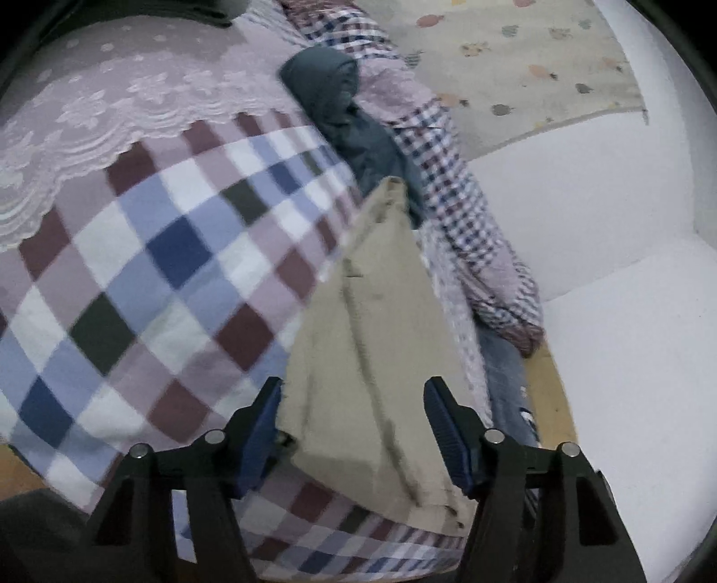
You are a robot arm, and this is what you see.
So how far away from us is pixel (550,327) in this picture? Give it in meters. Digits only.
1.413
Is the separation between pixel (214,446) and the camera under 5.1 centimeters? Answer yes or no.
no
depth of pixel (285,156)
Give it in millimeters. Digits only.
170
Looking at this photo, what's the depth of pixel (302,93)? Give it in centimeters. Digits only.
21.5
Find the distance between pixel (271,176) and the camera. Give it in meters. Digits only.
0.151
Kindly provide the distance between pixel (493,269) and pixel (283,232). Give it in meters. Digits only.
1.054
